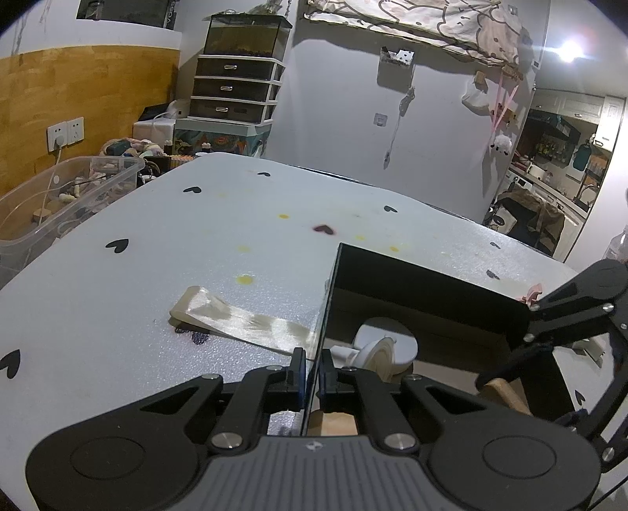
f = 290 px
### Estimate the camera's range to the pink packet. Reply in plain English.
I'd need a view that shows the pink packet, and this one doesn't.

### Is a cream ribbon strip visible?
Yes.

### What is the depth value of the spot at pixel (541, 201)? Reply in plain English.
In camera coordinates, the spot at pixel (541, 201) has a depth of 1.063 meters.

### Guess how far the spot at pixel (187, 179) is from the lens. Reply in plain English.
The spot at pixel (187, 179) lies at roughly 0.447 meters from the camera.

